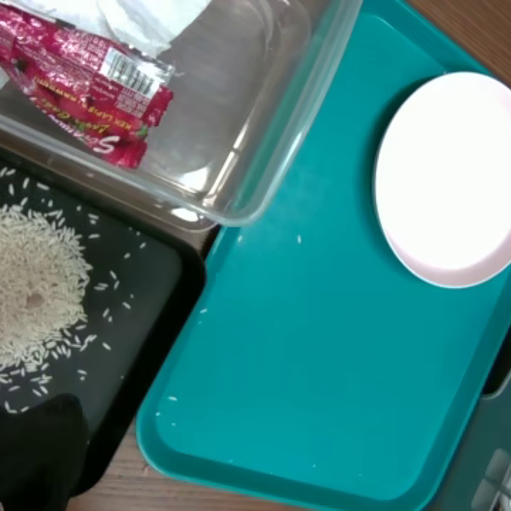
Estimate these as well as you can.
Q1. How far does the arm still need to advance before the fingertips are even with the shallow black tray seen at (162,274) in cm? A rough figure will do. Number only.
A1. 23

Q2. Between the teal tray seen at (311,399) and the glossy printed snack wrapper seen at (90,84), which sits closer to the tool tip?
A2. glossy printed snack wrapper

Q3. Exercise: find the lateral displacement from the fingertips to the shallow black tray seen at (162,274). [cm] A rough figure will do. Number only. Use signs: + is right.
A3. -11

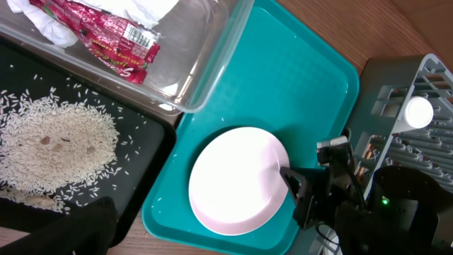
Q4. How far does the arm still need to advance before the fingertips are even with the red wrapper in cm? A rough figure will do. Number only.
A4. 22

Q5. Exercise: find the lateral displacement from the fingertips to the teal tray seen at (285,93). [cm] A rough figure will do. Number only. Use signs: + is right.
A5. +10

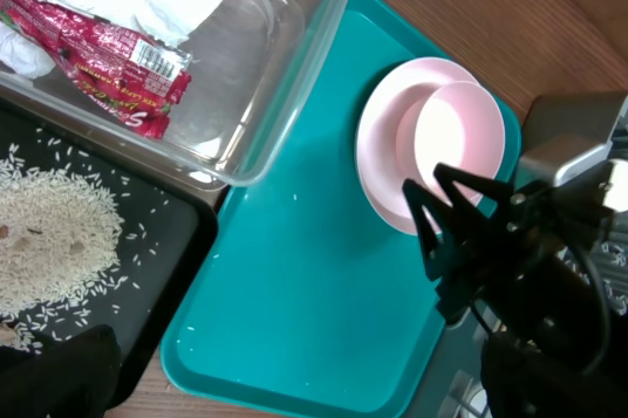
Q6. How far does the arm still need to advance before the fingertips are even with the teal tray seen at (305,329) in cm? A rough figure will do. Number only.
A6. 23

Q7. Exercise: find the lateral displacement from the fingertips to the glossy printed snack wrapper. [cm] A rough figure will do. Number only. Count right as positive.
A7. -13

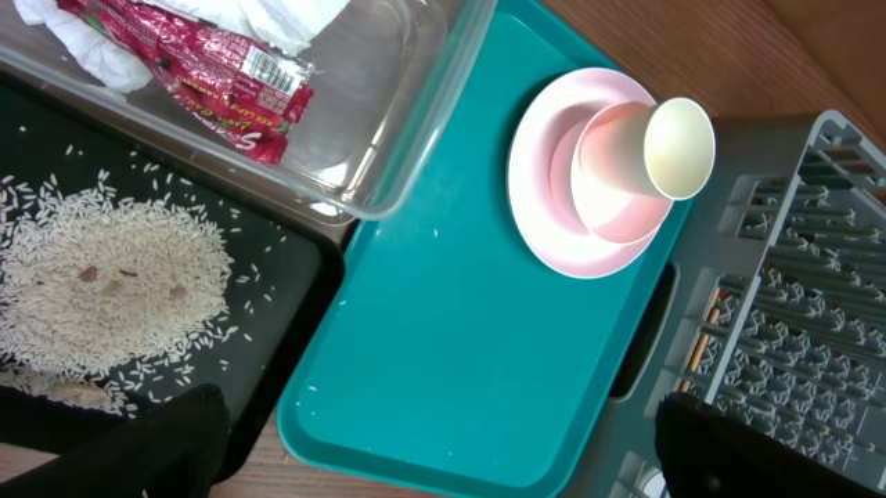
Q8. How far does the arm still need to advance before the fingertips are even with the red wrapper in cm? A rough figure will do. Number only.
A8. 22

Q9. Exercise: find the lateral displacement from the fingertips to the red wrapper. [cm] A rough figure will do. Number only. Use signs: + is right.
A9. -13

